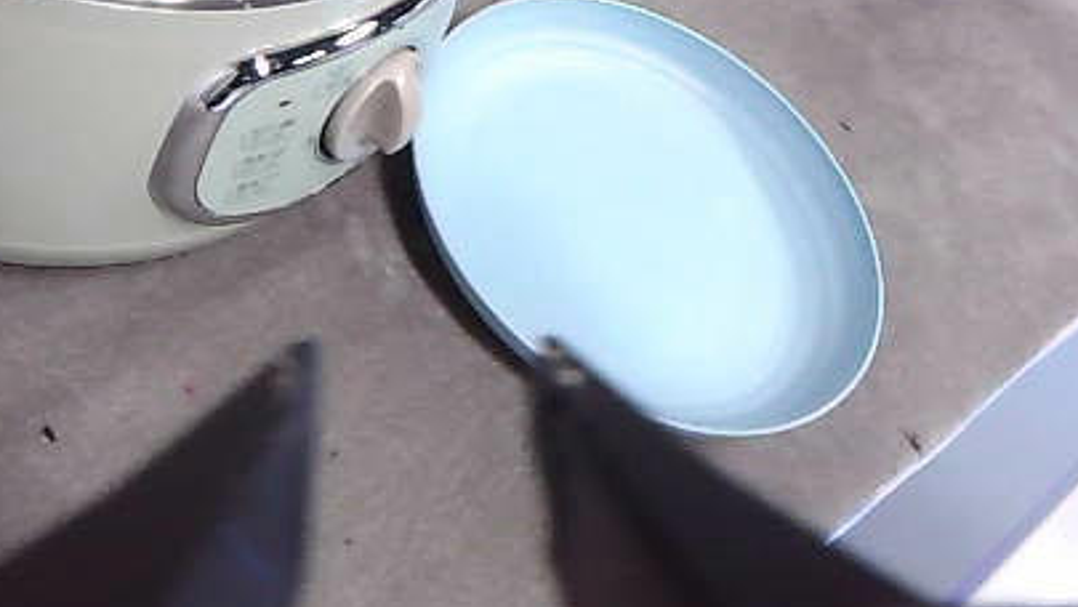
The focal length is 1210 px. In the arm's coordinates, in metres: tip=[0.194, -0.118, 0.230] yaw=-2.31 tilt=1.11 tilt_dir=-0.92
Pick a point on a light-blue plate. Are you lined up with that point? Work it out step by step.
Light-blue plate: at (650, 208)
Where the gripper would land if lowered vertically: below the image
Offset right in the image ≈ 0.172 m
Offset up in the image ≈ 0.227 m
Image right, in the arm's axes = (cos(yaw), sin(yaw)) = (cos(-2.31), sin(-2.31)) = (-0.674, -0.739)
Image up, in the arm's axes = (-sin(yaw), cos(yaw)) = (0.739, -0.674)
Move = offset right × image right + offset up × image up = 0.172 × (-0.674, -0.739) + 0.227 × (0.739, -0.674) = (0.052, -0.280) m
Goal = tip + move = (0.194, -0.118) + (0.052, -0.280) = (0.246, -0.398) m
Distance to move = √(0.052² + (-0.280)²) = 0.285 m
Lined up (within 0.02 m)? 0.285 ≥ 0.02, so no
